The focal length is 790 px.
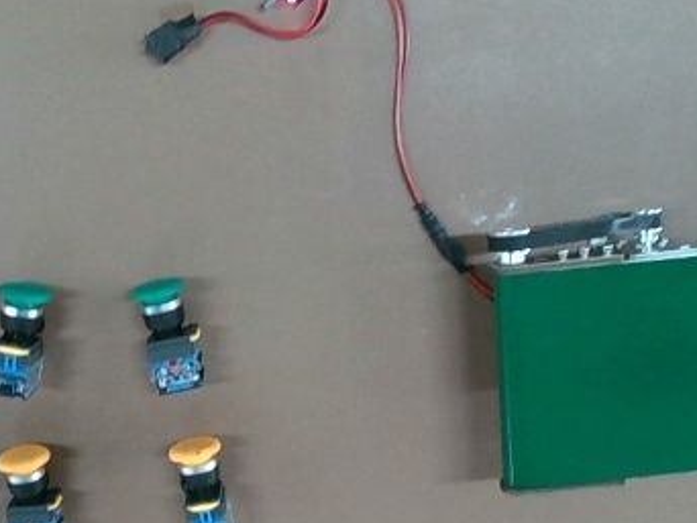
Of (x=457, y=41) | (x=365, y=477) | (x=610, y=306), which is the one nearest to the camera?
(x=610, y=306)

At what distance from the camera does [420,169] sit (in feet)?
1.874

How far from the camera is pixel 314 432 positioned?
1.945ft

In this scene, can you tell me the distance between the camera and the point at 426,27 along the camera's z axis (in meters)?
0.557

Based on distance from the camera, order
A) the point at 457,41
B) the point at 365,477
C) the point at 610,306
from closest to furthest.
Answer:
the point at 610,306 < the point at 457,41 < the point at 365,477

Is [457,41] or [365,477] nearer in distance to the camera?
[457,41]

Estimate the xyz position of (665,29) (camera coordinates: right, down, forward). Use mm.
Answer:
(213, -156, 573)

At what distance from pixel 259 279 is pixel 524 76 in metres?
0.231

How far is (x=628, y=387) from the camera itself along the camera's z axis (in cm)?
53.4

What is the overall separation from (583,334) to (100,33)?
0.379 meters

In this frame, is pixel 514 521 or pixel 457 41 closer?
pixel 457 41

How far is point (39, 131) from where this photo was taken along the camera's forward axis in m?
0.540

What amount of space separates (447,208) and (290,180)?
11.3cm

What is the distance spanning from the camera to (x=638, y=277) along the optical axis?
0.525 meters

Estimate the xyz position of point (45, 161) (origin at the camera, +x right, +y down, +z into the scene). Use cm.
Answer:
(-21.3, -7.0, 54.3)

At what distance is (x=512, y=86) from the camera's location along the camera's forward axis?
1.866 ft

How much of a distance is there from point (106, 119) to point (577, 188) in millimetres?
334

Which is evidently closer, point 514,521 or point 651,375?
point 651,375

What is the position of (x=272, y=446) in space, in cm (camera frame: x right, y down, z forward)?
(-5.9, 14.2, 59.2)

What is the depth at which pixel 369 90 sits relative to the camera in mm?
559

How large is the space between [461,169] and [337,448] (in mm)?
225

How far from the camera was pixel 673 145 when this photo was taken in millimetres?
586
